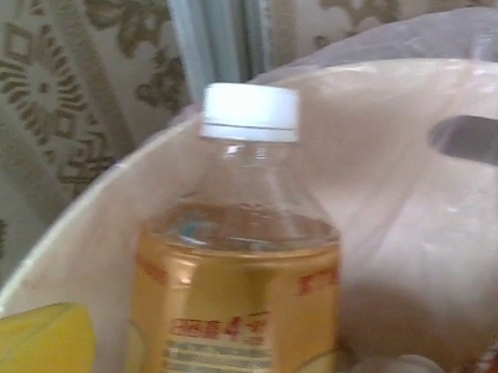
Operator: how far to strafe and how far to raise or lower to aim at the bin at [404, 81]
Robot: 3.4 centimeters to the right, then 1.4 centimeters up
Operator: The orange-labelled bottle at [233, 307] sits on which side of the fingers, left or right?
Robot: Left
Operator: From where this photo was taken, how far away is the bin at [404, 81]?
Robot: 18.4 centimeters
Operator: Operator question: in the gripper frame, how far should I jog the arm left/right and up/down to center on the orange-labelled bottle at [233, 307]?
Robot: 2.2 centimeters to the left, then 2.2 centimeters down
